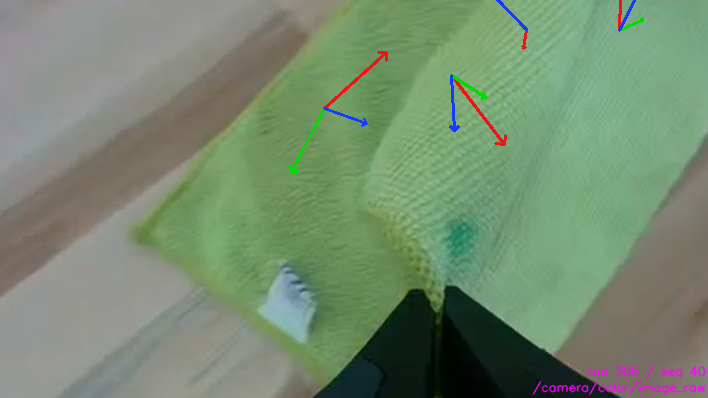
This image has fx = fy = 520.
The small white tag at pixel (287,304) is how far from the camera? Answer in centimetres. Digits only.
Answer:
18.1
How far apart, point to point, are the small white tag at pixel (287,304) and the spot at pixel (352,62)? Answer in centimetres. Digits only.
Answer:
9.6
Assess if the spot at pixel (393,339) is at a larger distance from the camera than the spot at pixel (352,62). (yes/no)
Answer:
no
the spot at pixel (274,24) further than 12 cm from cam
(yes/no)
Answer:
yes
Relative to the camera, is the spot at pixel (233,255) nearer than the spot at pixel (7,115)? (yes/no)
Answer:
yes
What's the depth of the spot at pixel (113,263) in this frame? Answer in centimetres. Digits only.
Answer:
19.3
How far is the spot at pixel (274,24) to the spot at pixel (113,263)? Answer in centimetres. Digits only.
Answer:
11.5
